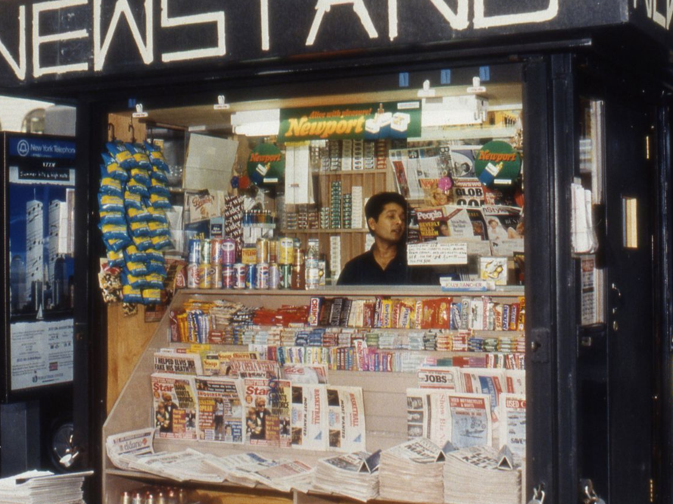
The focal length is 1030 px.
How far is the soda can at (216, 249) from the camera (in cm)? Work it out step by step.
Endpoints: (216, 237), (216, 265)
Real span ≈ 16.4 cm
Span in pixels = 265 - 237 = 28 px
Distance from the camera = focal length * real span / span in pixels = 1030 * 16.4 / 28 = 603.3 cm
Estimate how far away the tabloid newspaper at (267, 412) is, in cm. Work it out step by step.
Endpoints: (267, 378), (267, 445)
Real span ≈ 36.7 cm
Span in pixels = 445 - 378 = 67 px
Distance from the camera = focal length * real span / span in pixels = 1030 * 36.7 / 67 = 564.2 cm
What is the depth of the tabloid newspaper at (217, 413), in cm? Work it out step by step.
Endpoints: (218, 376), (218, 441)
Real span ≈ 36.7 cm
Span in pixels = 441 - 376 = 65 px
Distance from the camera = focal length * real span / span in pixels = 1030 * 36.7 / 65 = 581.6 cm
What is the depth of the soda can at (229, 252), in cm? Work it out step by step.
Endpoints: (228, 238), (228, 265)
Real span ≈ 16.3 cm
Span in pixels = 265 - 238 = 27 px
Distance from the camera = focal length * real span / span in pixels = 1030 * 16.3 / 27 = 621.8 cm
